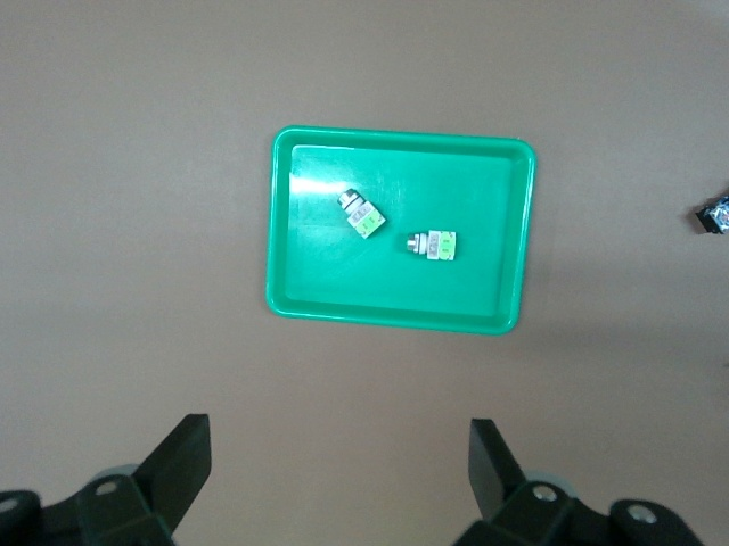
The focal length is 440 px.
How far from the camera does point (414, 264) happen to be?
603 mm

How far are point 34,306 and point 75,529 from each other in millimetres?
696

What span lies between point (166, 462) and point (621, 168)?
2.038 feet

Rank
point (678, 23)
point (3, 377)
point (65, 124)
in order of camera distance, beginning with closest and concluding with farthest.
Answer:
point (678, 23) → point (65, 124) → point (3, 377)

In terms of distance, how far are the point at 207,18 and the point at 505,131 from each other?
1.370ft

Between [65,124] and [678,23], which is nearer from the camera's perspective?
[678,23]

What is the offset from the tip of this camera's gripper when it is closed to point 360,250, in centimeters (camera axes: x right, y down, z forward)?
(0.0, -9.9, 44.2)

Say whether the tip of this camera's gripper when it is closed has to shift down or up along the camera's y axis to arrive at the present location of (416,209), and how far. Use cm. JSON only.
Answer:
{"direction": "up", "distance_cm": 15.4}

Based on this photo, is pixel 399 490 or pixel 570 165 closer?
pixel 570 165

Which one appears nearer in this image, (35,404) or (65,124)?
(65,124)

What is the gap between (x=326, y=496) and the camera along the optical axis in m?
0.658

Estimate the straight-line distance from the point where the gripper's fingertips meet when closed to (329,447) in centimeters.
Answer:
52.0

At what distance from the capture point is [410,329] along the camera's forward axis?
0.616 meters

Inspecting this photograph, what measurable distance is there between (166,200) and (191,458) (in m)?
0.553

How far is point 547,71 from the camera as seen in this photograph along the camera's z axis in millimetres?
558

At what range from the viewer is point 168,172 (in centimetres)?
60.8

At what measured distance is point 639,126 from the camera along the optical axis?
0.560 metres

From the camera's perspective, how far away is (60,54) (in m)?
0.595

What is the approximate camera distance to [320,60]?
1.886ft

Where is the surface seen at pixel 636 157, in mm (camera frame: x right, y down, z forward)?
(346, -156, 566)

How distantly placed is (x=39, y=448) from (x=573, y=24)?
973 millimetres

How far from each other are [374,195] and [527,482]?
0.510 metres

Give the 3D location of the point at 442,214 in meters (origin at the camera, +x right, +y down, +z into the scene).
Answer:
(0.099, -0.085, 0.591)

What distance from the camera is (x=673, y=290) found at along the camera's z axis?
0.585 meters

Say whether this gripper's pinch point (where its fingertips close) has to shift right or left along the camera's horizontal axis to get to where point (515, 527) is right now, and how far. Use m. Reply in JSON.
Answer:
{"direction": "right", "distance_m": 0.040}

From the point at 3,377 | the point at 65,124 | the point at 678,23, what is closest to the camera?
the point at 678,23

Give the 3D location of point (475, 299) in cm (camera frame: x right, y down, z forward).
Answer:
(14.7, 3.0, 60.3)
